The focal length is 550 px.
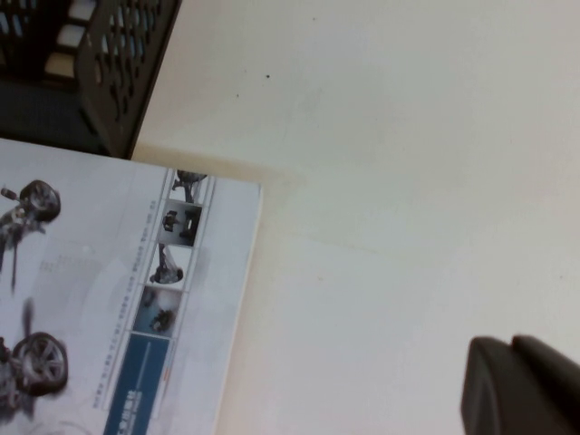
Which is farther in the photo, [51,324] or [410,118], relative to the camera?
[410,118]

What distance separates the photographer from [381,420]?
0.315 meters

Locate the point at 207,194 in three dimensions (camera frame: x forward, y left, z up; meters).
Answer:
(0.326, 0.048, 0.021)

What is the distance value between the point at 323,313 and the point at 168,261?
98mm

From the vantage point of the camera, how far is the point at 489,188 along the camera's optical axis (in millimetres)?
370

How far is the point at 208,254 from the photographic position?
1.034ft

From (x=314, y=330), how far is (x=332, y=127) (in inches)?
5.59

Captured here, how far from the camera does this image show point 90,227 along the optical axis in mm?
318

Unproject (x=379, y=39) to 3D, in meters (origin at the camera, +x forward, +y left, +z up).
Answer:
(0.410, -0.067, 0.141)

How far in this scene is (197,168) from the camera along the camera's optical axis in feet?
1.200

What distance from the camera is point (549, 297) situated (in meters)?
0.345

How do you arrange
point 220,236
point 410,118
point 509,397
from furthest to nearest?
point 410,118 → point 220,236 → point 509,397

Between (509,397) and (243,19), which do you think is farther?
(243,19)

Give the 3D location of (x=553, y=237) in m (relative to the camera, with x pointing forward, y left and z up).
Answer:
(0.360, -0.172, -0.005)

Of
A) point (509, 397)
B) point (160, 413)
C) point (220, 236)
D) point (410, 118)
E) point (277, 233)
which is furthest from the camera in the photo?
point (410, 118)

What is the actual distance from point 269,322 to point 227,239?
0.186ft

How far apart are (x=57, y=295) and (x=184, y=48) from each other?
0.653 feet

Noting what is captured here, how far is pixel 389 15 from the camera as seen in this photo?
1.374 ft

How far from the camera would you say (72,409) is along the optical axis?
0.283 meters

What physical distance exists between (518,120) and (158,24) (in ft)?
0.841

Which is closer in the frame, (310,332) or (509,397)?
(509,397)

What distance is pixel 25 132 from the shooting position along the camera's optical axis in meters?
0.324

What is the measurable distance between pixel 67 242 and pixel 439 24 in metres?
0.307
